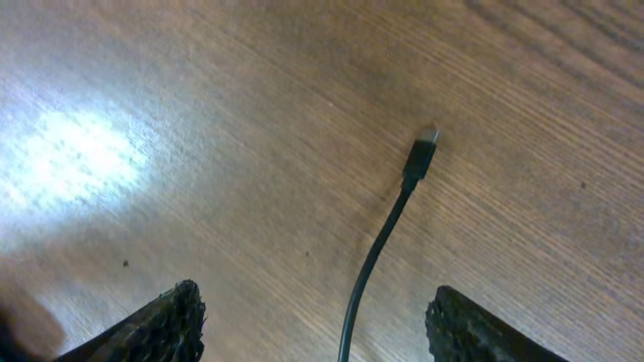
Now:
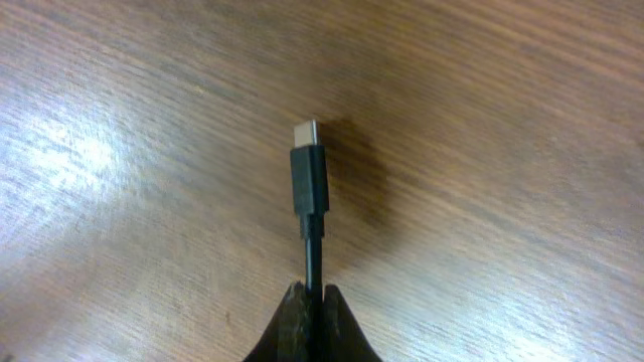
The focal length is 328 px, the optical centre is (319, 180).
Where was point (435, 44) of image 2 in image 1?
[476, 104]
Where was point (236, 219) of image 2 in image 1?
[331, 185]
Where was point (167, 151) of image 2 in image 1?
[297, 134]
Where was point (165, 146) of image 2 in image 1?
[296, 130]
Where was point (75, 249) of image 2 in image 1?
[207, 187]
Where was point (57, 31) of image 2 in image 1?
[248, 50]
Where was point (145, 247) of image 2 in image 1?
[260, 194]
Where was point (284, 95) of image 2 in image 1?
[382, 114]
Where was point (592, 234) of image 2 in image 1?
[553, 231]
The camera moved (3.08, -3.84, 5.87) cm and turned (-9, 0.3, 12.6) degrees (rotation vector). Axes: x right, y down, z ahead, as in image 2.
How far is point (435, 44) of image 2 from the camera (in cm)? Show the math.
In image 1: (476, 104)
Lens distortion: small
Corrected for the turn = (476, 104) rotated by (9, -0.3, -12.6) degrees = (456, 13)
Shift in y = 13 − 44 = -31 px
Pixels from centre = 13 − 180 = -167 px
Depth = (focal length × move down − pixels from centre × move ahead) / shift = (328 × (-3.84) − (-167) × 5.87) / (-31) = (-1259.52 − (-980.29)) / (-31) = -279.23 / (-31) = 9.0 cm
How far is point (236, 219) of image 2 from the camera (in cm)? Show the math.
In image 1: (331, 185)
Lens distortion: small
Corrected for the turn = (331, 185) rotated by (9, -0.3, -12.6) degrees = (325, 131)
Shift in x = 325 − 236 = 89 px
Pixels from centre = 325 − 319 = 6 px
Depth = (focal length × move right − pixels from centre × move ahead) / shift = (328 × 3.08 − 6 × 5.87) / 89 = (1010.24 − 35.22) / 89 = 975.02 / 89 = 11.0 cm
